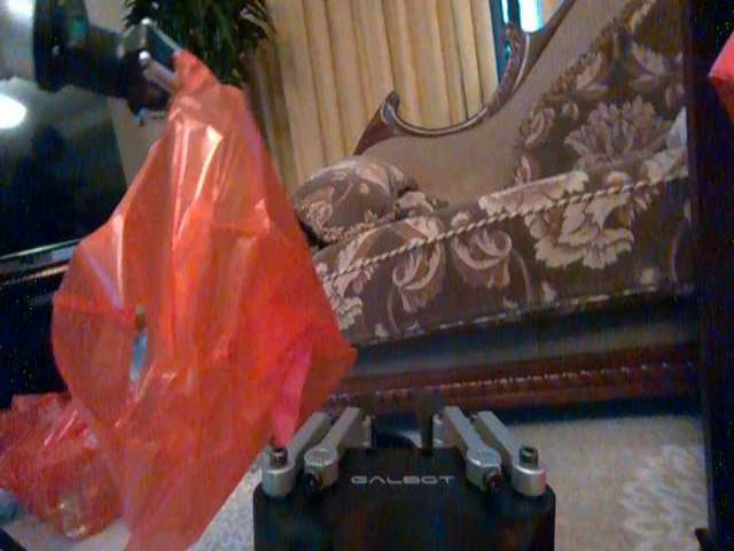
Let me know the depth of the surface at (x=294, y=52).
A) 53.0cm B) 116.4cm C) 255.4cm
C) 255.4cm
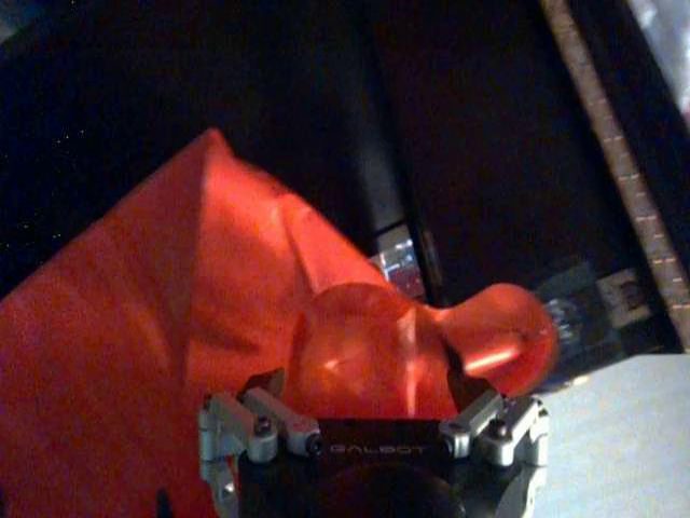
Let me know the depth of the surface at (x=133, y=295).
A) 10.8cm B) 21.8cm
B) 21.8cm
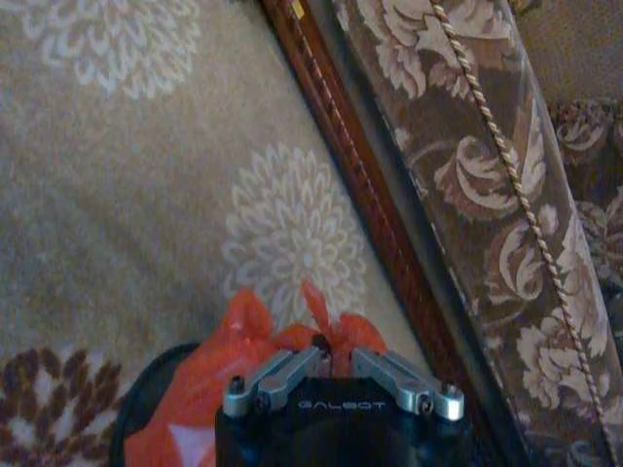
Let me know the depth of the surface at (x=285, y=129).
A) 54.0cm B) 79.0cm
B) 79.0cm
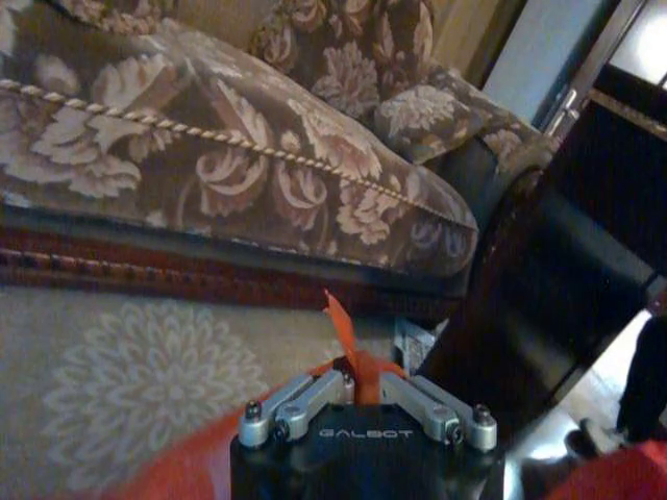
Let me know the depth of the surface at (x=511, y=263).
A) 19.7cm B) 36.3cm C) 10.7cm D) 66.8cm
D) 66.8cm
